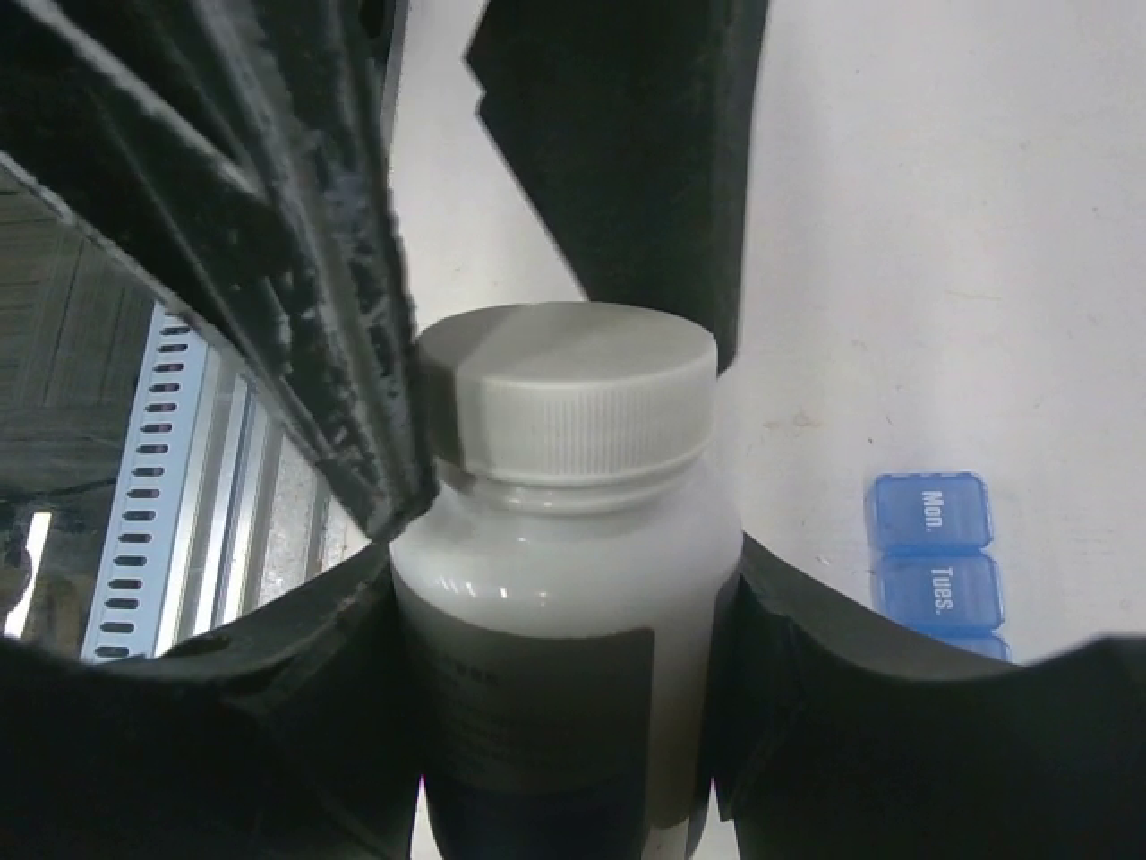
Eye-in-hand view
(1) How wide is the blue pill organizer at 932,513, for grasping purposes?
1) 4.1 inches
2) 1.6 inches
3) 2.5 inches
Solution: 2)
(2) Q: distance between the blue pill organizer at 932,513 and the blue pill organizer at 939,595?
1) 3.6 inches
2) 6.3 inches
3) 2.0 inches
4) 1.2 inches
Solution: 4)
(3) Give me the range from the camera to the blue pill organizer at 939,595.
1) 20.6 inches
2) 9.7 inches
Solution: 2)
